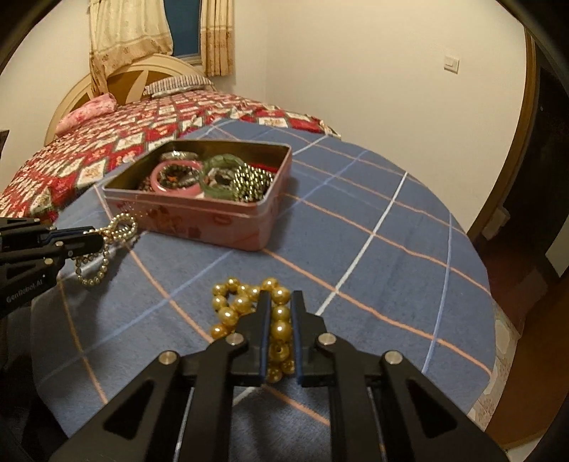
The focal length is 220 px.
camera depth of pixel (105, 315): 5 in.
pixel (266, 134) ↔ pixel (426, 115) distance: 44 in.
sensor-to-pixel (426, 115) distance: 34 in.
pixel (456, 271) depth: 7 in.
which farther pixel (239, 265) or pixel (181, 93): Pixel (181, 93).
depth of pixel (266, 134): 16 in.
